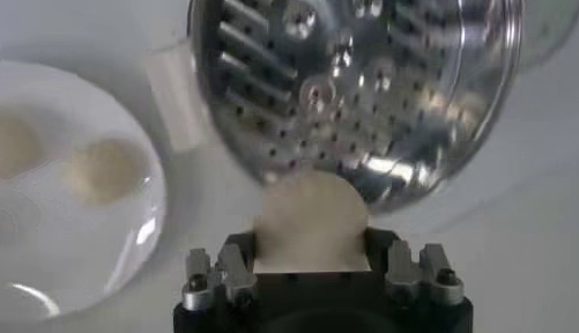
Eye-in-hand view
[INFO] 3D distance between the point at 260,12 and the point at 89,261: 38.7 cm
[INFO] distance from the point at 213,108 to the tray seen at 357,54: 17.0 cm
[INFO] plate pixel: 68,267
